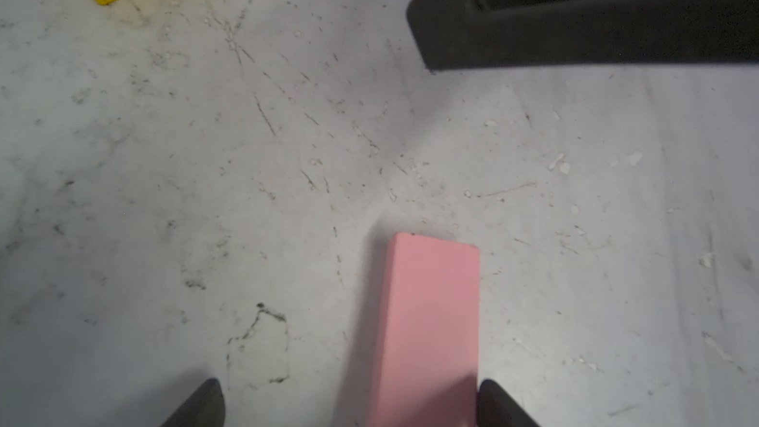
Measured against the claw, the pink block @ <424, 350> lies right.
